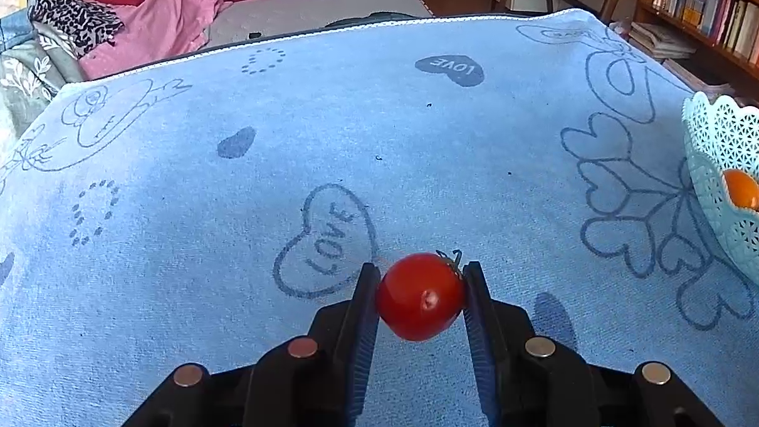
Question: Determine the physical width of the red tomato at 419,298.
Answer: about 2.7 centimetres

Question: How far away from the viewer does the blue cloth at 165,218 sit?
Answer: about 21.2 centimetres

